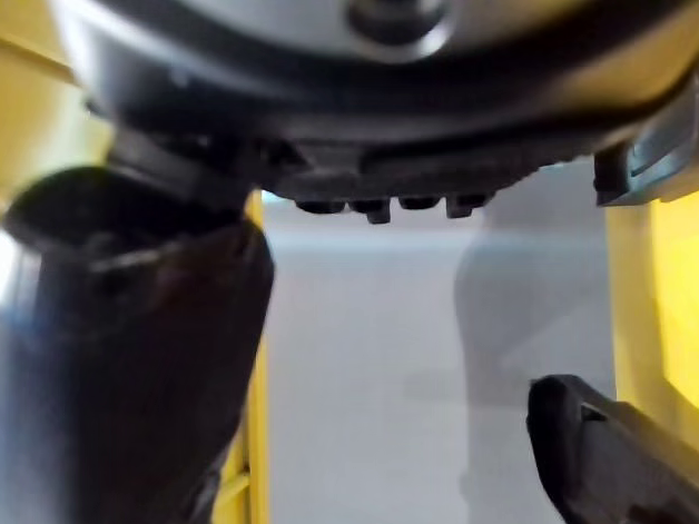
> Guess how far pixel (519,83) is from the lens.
Around 75 mm.
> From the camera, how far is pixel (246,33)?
It's about 66 mm away.
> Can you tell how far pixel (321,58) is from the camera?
71 mm or so.
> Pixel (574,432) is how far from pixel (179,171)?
approx 110 mm
